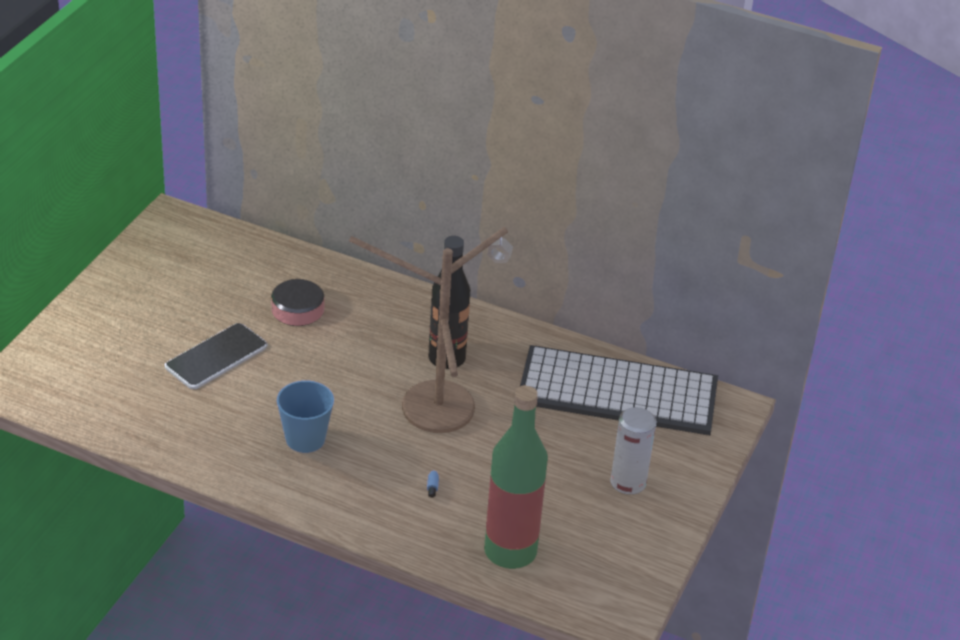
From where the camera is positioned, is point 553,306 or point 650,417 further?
point 553,306

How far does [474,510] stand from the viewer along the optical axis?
2.779m

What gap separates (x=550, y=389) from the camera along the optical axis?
9.712ft

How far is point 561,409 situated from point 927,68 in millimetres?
2717

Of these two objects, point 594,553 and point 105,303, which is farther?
point 105,303

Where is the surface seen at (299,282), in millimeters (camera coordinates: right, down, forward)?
(-291, -60, 3093)

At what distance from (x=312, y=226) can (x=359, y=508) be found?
825 mm

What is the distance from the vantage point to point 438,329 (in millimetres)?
2830

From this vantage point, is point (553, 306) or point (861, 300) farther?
point (861, 300)

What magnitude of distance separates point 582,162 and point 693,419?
47.4cm

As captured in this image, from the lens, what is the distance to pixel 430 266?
3390 millimetres

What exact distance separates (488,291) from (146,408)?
721 millimetres

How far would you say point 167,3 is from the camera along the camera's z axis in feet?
17.423

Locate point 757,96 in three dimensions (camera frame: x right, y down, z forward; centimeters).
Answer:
(41.9, -33.7, 289.8)

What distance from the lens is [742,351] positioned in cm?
320.3

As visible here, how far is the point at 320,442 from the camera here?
2.846 meters

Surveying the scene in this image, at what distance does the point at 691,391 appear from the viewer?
297.6 cm
